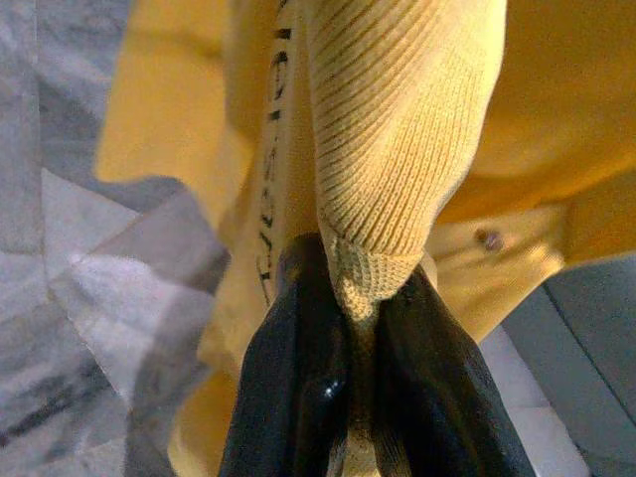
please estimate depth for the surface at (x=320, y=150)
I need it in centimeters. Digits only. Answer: 6.1
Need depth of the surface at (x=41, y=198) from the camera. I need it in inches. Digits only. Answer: 25.3
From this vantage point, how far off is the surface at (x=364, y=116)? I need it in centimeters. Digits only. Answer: 5.7
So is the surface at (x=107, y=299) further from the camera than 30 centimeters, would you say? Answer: yep
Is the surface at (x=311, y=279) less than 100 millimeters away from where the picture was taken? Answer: yep
